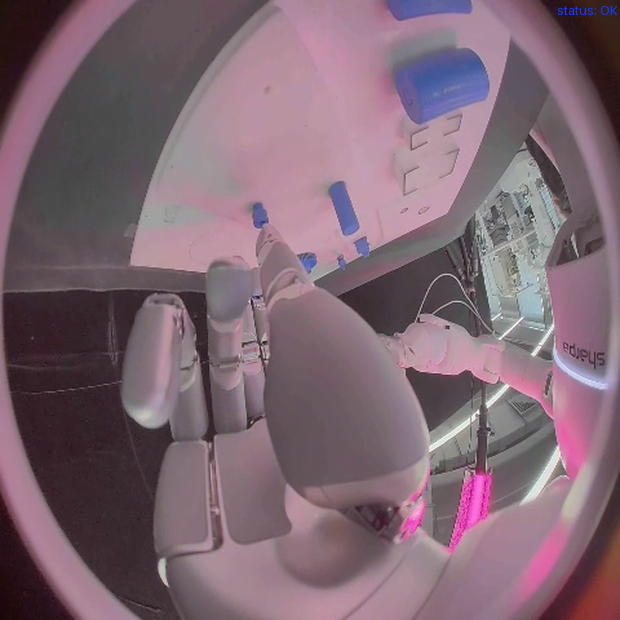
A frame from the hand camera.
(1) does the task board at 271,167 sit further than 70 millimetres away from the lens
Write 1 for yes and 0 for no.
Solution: 1
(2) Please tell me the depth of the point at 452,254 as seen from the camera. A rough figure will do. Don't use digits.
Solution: six hundred two millimetres
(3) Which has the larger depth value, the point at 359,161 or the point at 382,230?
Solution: the point at 382,230
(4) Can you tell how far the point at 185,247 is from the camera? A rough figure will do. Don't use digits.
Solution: one hundred sixty-nine millimetres
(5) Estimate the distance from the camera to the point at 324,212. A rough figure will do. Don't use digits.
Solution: one hundred eighty-four millimetres
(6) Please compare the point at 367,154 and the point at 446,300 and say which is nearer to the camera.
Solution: the point at 367,154
